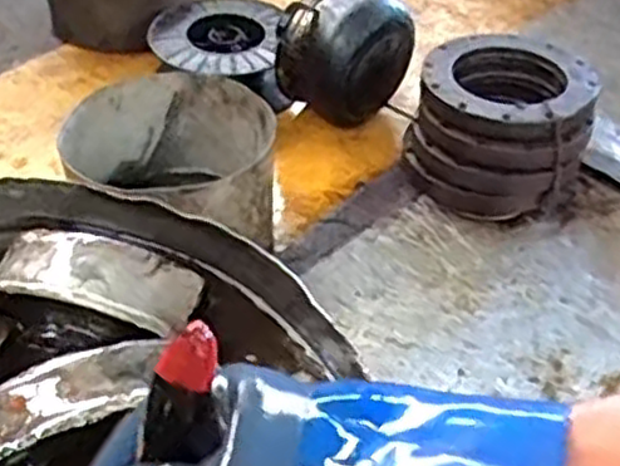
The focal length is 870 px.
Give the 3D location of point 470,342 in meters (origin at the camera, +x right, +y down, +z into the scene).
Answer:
(0.205, 0.140, 1.100)

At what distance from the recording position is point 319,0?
1326 millimetres

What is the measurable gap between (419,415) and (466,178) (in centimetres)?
88.8

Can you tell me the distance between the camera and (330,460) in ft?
1.13

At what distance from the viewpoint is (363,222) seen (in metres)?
1.22

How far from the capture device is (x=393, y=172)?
1.32 m

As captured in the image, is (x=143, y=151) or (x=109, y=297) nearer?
(x=109, y=297)

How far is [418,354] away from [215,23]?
734 millimetres

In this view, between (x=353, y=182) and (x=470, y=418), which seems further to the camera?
(x=353, y=182)

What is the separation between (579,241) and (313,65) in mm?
481

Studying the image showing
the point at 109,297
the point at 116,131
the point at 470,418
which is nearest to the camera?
the point at 470,418

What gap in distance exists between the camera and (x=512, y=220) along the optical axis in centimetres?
125.5

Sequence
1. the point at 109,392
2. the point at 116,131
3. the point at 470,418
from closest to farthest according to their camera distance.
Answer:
the point at 470,418 → the point at 109,392 → the point at 116,131

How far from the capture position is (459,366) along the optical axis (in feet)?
3.52

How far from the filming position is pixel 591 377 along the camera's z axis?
1.08 meters

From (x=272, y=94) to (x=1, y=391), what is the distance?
3.187 feet

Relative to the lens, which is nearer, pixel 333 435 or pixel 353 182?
pixel 333 435

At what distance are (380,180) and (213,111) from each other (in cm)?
27.1

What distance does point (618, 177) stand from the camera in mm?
1350

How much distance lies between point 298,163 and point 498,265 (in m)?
0.37

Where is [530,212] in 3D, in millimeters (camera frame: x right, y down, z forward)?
(321, -29, 1254)

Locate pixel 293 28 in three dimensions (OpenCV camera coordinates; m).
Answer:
(-0.025, -0.311, 1.322)

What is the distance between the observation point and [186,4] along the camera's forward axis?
5.053 feet
